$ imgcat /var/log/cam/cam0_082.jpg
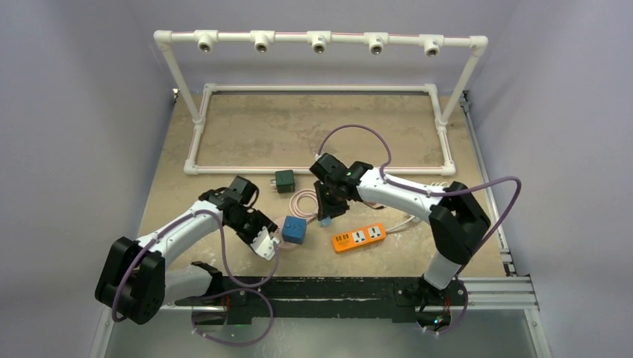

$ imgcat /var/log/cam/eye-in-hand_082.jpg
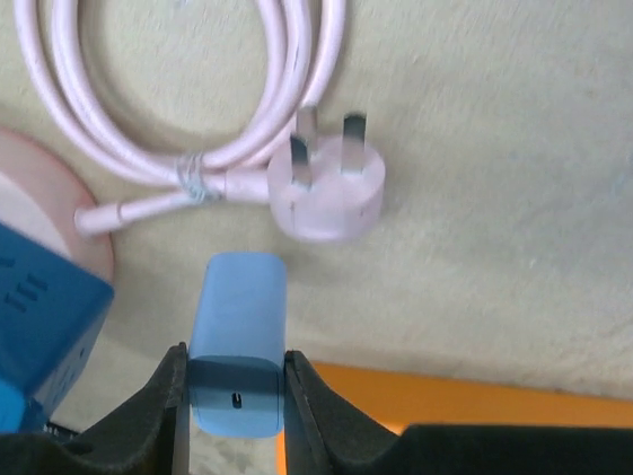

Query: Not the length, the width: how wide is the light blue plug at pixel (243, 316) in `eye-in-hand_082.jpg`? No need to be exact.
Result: Approx. 26 millimetres
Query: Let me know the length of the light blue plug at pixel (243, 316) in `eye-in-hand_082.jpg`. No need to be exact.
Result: Approx. 59 millimetres
